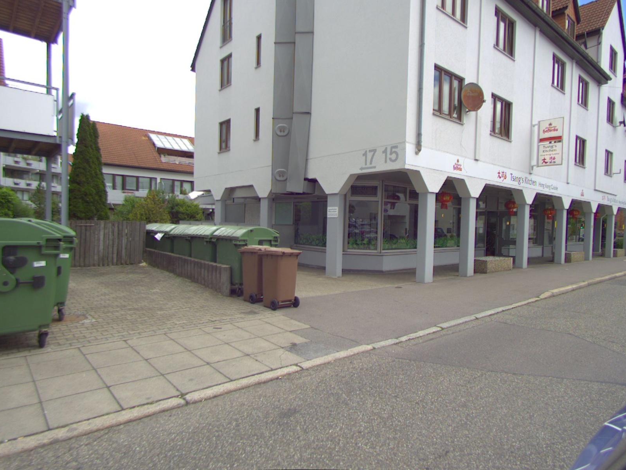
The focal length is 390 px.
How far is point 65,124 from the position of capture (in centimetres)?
813

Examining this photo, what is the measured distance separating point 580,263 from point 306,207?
40.5 feet

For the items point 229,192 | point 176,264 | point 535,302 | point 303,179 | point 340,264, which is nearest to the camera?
point 535,302

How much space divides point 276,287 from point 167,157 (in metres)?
32.4

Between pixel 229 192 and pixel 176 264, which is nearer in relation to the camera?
pixel 176 264

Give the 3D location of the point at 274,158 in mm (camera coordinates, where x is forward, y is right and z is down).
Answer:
(13506, -1358, -2585)

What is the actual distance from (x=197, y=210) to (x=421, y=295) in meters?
26.1

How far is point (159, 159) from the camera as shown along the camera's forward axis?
34.9m

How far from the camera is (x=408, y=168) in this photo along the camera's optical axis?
10354mm

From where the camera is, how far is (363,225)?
57.0 ft

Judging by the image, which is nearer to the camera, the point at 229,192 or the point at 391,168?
the point at 391,168

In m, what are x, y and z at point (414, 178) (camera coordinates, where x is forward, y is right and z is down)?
(10.66, 2.77, -1.50)

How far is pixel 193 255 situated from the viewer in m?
9.70

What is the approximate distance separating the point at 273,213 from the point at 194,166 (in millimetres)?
5648

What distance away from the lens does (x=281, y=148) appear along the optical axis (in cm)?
1345

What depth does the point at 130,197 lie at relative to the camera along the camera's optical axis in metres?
28.7

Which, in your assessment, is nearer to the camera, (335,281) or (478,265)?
(335,281)

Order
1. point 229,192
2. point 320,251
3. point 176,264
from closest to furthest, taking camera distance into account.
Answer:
1. point 176,264
2. point 320,251
3. point 229,192

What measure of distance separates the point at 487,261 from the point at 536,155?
511cm

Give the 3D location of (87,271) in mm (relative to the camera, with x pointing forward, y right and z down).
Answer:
(10059, -5908, 921)

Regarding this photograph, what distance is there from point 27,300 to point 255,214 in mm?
13880

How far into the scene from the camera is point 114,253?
444 inches

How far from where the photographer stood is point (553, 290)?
9.75 metres
